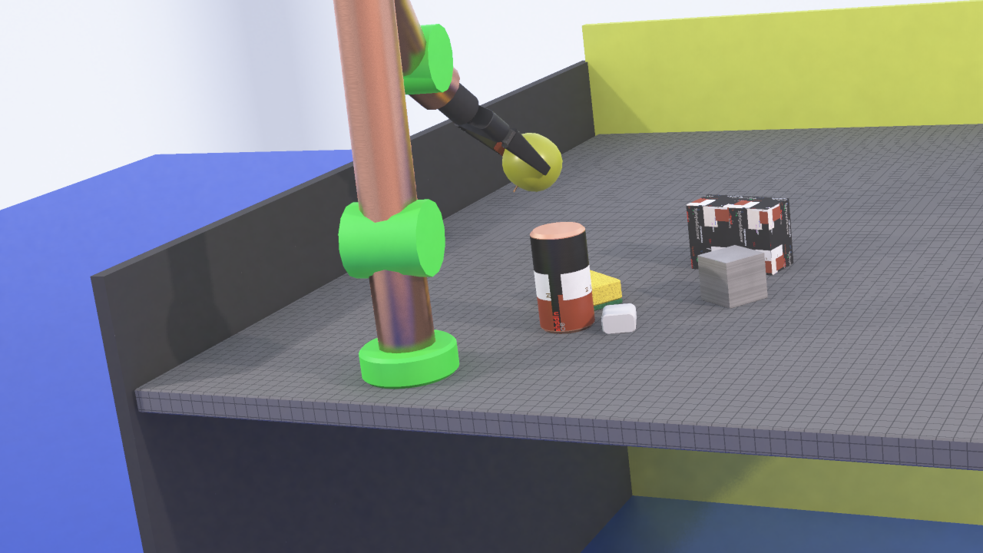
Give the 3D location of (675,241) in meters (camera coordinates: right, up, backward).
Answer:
(0.258, 0.049, -2.234)

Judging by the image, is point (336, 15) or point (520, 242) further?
point (520, 242)

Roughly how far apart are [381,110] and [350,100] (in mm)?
37

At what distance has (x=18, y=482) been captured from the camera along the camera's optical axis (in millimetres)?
3782

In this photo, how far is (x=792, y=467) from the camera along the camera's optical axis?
3.103 meters

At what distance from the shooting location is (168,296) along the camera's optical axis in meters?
1.941

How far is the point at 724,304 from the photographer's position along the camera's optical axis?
191.0cm

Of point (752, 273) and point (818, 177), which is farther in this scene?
point (818, 177)

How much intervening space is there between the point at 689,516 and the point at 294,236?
129.1 centimetres

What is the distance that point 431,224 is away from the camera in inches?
69.22

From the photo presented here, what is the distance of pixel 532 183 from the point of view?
2189mm

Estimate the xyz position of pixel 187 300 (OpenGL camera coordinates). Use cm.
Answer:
(-37.7, -3.0, -197.4)

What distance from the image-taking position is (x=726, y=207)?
2030mm

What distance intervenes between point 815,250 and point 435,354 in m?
0.611

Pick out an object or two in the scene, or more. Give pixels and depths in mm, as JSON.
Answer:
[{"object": "charger", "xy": [619, 319], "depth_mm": 1856}, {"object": "can", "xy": [562, 277], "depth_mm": 1863}]

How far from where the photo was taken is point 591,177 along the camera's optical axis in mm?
2712

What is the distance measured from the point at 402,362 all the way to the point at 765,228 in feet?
1.746

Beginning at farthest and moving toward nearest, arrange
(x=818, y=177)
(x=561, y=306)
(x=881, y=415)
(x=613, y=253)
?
(x=818, y=177), (x=613, y=253), (x=561, y=306), (x=881, y=415)
